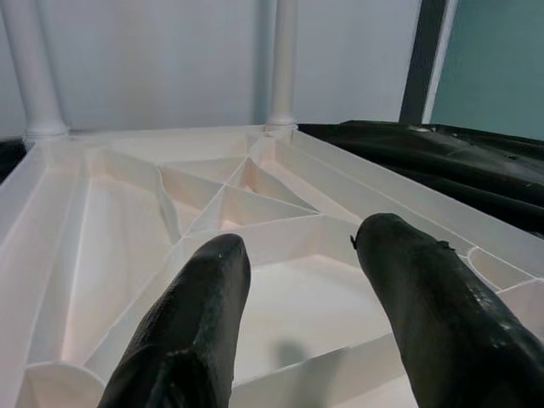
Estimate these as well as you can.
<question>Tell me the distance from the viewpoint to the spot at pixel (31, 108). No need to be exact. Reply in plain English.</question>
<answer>The spot at pixel (31, 108) lies at roughly 36cm from the camera.</answer>
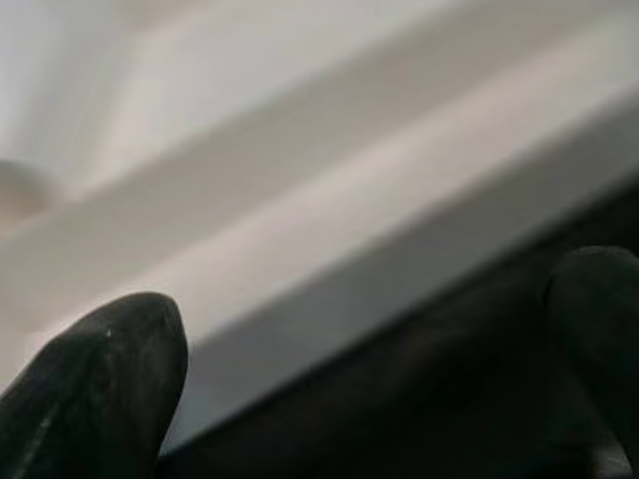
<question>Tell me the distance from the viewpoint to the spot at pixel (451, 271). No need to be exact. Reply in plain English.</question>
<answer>The spot at pixel (451, 271) lies at roughly 13cm from the camera.</answer>
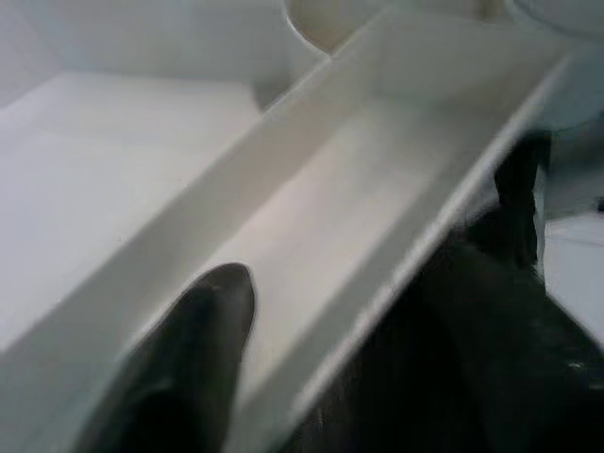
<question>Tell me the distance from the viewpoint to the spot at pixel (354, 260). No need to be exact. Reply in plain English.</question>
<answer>The spot at pixel (354, 260) lies at roughly 11cm from the camera.</answer>
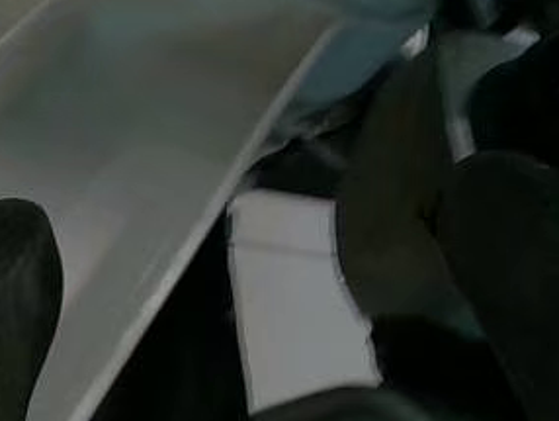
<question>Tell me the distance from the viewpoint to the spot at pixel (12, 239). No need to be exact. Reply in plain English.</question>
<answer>The spot at pixel (12, 239) lies at roughly 8cm from the camera.</answer>
